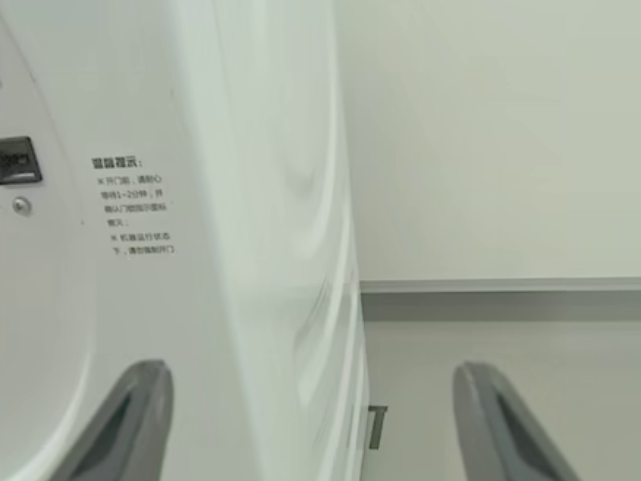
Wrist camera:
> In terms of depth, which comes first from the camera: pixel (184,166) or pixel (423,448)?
pixel (184,166)
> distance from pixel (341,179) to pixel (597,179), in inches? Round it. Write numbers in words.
fifteen inches
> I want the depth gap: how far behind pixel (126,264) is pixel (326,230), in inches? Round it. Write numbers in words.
twelve inches
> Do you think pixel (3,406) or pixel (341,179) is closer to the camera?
pixel (3,406)
